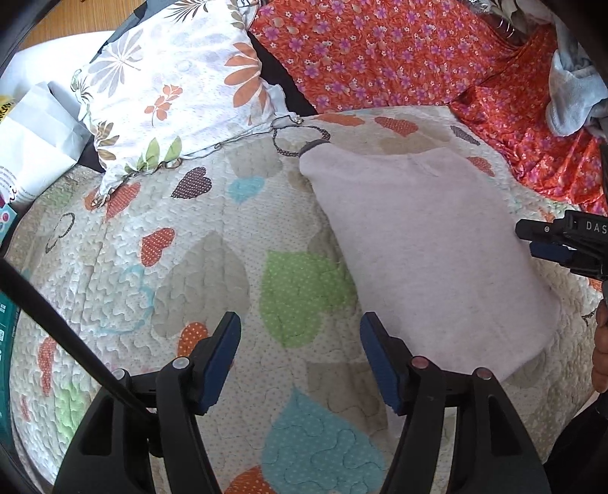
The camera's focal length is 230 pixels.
farther from camera (point (337,88) vs point (225,356)): Point (337,88).
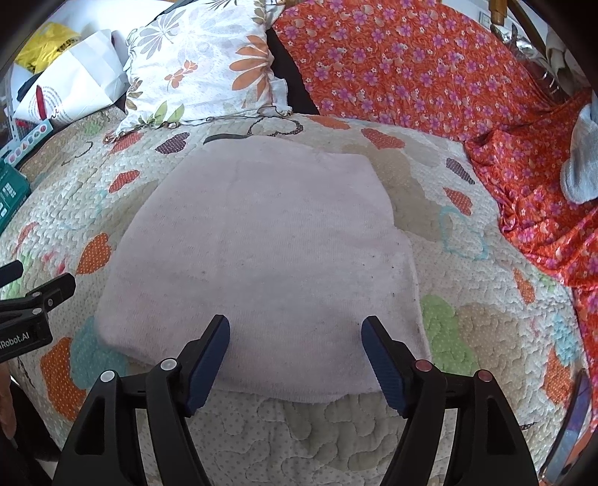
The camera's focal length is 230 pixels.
farther from camera (point (183,115) vs point (335,303)): Point (183,115).
